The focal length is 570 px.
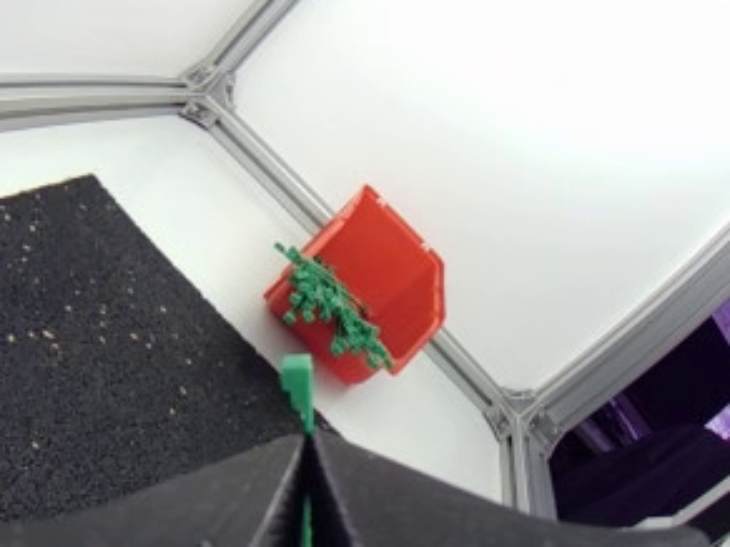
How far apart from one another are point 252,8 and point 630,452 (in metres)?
1.054

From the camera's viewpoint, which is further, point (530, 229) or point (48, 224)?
point (530, 229)

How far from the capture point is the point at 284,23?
0.768m

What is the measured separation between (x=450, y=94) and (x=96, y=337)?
0.592m

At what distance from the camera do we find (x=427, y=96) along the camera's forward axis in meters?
0.771

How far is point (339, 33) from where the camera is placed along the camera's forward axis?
0.762 metres

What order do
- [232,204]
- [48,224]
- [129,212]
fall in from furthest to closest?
1. [232,204]
2. [129,212]
3. [48,224]

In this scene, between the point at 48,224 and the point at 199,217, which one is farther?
the point at 199,217

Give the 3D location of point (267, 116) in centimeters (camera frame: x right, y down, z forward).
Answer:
(-14.1, -23.3, 81.3)

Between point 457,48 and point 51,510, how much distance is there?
0.726 meters

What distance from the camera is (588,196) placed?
77.3 centimetres

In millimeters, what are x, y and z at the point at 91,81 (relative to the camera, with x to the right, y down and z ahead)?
(-291, -213, 543)

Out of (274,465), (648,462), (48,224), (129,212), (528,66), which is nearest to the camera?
(274,465)

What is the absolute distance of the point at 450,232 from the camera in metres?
0.819

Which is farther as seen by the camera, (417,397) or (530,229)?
(530,229)

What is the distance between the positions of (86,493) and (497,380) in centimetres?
70.7

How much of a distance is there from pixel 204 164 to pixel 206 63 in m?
0.176

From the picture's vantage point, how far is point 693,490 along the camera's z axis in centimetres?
94.2

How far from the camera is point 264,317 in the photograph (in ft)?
1.808

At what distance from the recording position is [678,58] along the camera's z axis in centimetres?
69.3

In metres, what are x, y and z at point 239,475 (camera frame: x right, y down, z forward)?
(-0.016, 0.027, 0.071)

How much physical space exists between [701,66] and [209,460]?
0.807 meters

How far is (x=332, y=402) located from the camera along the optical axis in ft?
1.750
